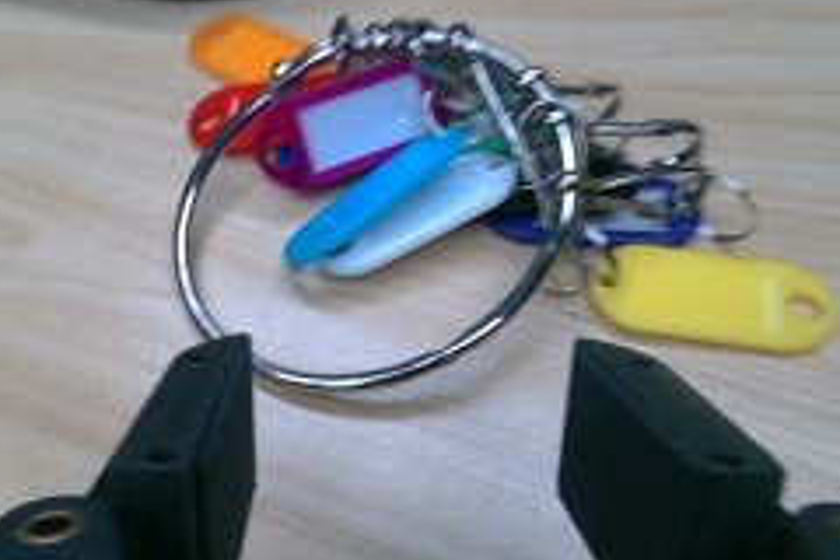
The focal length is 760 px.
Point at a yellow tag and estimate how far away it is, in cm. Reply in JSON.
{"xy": [680, 292], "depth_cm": 15.5}
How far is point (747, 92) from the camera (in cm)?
19.0
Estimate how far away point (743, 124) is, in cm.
18.5
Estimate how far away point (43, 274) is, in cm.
17.8
